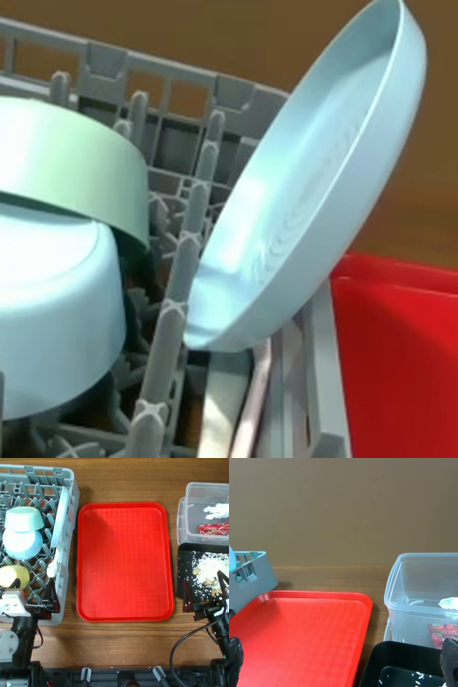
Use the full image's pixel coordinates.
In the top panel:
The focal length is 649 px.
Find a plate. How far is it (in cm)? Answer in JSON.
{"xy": [307, 166], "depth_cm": 35.7}
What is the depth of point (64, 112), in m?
0.286
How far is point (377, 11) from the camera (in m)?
0.300
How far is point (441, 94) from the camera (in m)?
0.613
